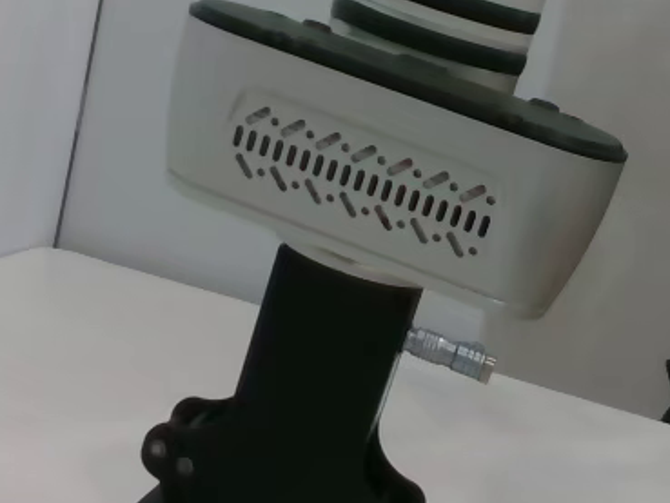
Operator: At what distance from the camera does the point at column 138, row 53 appear? Use mm. Leave out the unit.
Robot: 942
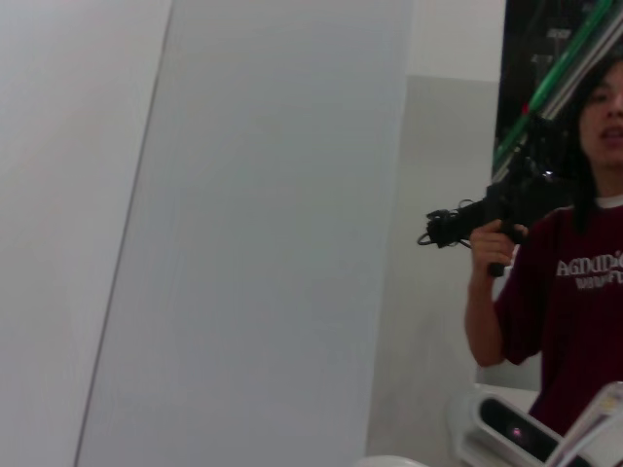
Operator: At what distance from the camera does the point at column 349, row 364 appear? Use mm. Leave out the unit.
Robot: 812
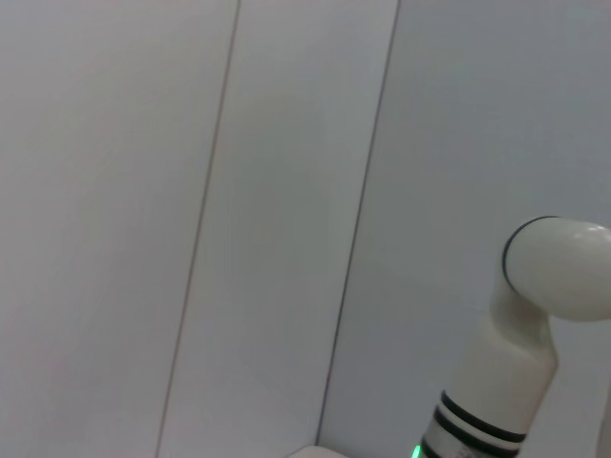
Operator: At what distance from the camera does the point at column 300, row 203 appear? Use mm. Leave out the unit.
Robot: 746
